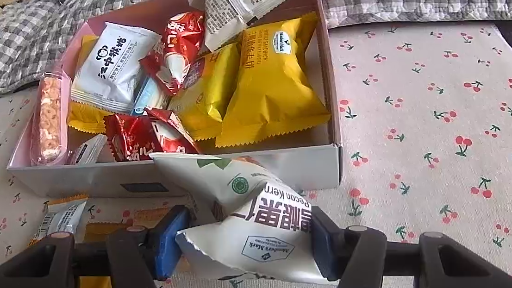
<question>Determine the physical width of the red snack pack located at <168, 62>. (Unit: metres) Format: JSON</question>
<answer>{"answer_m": 0.031}</answer>
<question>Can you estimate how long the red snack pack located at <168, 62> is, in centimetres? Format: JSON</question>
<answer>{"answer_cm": 6.4}</answer>
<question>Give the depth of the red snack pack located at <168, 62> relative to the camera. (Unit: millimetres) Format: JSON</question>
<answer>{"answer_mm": 251}</answer>
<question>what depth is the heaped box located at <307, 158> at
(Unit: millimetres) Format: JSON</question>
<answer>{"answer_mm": 179}</answer>
